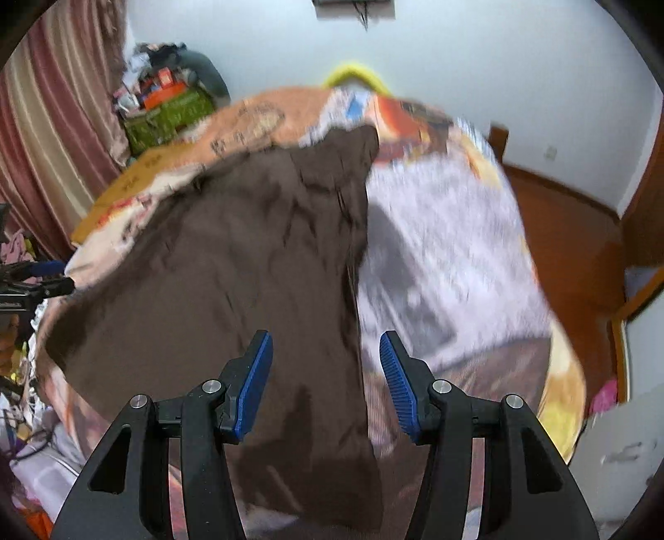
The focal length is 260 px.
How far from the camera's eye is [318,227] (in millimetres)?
258

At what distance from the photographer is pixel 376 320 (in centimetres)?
20.6

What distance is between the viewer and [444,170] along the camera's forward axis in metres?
0.294

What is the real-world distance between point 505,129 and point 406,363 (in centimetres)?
92.5

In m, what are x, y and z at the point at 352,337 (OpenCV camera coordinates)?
(0.024, 0.048, 0.199)

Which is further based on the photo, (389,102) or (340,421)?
(389,102)

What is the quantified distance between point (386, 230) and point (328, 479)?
0.218m

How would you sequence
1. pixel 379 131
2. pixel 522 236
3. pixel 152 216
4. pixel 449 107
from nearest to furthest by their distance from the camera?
1. pixel 522 236
2. pixel 152 216
3. pixel 379 131
4. pixel 449 107

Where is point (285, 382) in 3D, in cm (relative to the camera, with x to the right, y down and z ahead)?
(-2.7, 7.6, 17.5)

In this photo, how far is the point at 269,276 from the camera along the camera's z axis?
9.31 inches

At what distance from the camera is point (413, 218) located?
24.7 cm

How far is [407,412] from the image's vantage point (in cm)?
7.0

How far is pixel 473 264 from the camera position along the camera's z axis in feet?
0.658

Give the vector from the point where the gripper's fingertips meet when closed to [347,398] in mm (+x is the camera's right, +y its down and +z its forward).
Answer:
(16, 50, 40)

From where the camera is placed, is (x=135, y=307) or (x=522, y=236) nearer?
(x=135, y=307)

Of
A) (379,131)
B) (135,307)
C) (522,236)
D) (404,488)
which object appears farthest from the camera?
(379,131)

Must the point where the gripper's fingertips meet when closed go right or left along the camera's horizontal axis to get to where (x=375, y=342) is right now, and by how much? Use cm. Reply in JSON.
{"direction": "right", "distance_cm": 4.0}

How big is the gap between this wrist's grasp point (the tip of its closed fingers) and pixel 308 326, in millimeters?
76

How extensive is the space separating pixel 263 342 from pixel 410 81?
1.504m

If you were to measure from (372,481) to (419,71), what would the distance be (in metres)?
1.551

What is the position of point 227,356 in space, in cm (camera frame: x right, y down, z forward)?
(-7.2, 6.0, 17.8)

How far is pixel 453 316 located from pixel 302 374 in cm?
12.8

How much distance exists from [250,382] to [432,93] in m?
1.538

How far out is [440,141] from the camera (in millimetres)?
464

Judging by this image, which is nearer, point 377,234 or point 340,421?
point 340,421

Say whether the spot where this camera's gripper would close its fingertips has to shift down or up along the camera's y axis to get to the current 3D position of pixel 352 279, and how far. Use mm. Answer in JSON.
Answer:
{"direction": "up", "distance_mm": 34}

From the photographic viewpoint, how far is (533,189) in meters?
1.157
